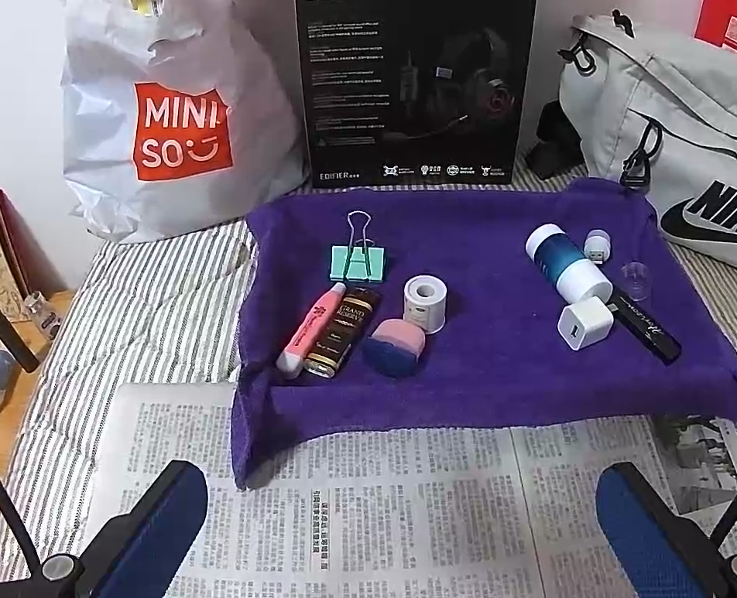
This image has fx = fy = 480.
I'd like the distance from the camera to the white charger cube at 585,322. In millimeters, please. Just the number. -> 298
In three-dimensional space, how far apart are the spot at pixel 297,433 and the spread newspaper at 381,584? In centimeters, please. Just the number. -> 10.2
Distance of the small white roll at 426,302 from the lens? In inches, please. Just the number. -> 12.3
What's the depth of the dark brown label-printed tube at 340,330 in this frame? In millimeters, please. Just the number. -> 325
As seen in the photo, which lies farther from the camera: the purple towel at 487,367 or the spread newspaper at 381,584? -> purple towel
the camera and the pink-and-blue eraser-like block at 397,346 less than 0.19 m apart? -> no
